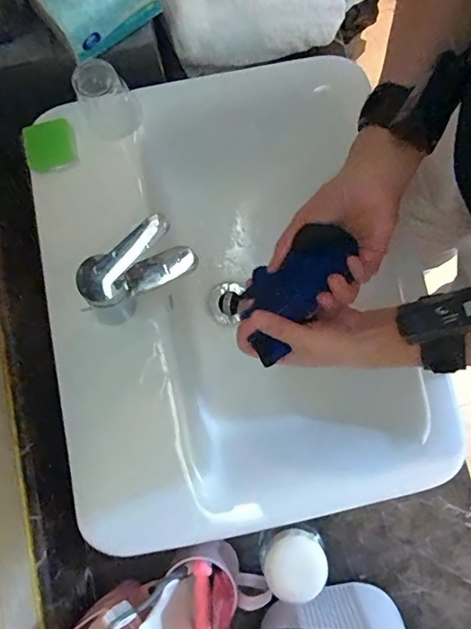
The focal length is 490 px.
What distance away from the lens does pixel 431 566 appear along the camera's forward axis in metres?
0.608

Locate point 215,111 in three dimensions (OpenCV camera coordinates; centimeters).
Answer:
(-2.5, -25.7, 60.7)

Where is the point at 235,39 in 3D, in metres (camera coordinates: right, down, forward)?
(0.001, -0.370, 0.640)

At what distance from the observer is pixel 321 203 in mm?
402

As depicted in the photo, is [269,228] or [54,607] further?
[269,228]

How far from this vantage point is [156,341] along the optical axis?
569mm

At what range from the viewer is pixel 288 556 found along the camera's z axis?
20.72 inches

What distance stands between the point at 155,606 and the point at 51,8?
62.9 centimetres

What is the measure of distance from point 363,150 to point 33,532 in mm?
515

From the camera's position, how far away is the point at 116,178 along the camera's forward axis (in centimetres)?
59.6

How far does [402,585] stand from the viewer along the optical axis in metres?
0.606

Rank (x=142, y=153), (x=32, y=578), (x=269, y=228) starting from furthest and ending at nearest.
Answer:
(x=269, y=228) > (x=142, y=153) > (x=32, y=578)

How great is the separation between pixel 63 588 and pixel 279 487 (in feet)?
0.878

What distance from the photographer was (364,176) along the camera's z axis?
0.393m

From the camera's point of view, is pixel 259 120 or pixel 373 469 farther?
pixel 259 120

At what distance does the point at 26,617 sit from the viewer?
511mm

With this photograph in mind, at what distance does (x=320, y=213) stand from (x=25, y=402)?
400 mm

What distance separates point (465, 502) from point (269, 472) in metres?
0.271

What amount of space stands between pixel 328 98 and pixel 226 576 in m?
0.589

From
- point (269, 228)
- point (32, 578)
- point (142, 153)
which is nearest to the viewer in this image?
point (32, 578)

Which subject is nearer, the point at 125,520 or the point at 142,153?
the point at 125,520

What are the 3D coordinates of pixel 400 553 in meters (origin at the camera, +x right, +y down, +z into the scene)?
(0.208, 0.300, 0.610)

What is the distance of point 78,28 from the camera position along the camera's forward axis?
0.523 m
